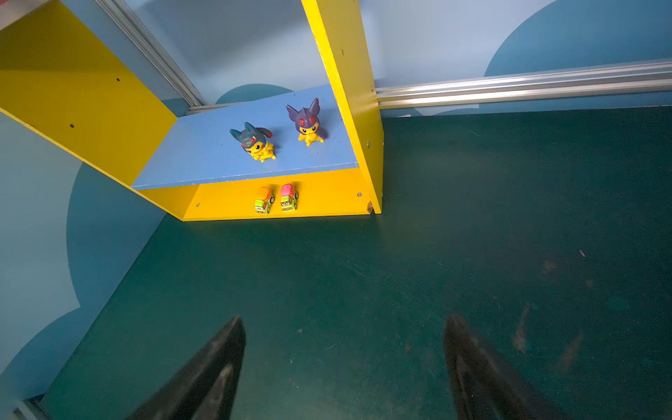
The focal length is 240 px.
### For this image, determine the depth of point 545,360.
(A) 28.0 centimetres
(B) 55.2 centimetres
A

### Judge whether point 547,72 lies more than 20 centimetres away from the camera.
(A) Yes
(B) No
A

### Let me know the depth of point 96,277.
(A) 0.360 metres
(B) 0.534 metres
B

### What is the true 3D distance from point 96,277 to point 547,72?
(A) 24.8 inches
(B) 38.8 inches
B

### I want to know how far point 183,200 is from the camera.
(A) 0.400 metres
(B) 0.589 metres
B

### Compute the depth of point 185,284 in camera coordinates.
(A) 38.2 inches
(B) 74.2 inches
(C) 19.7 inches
C

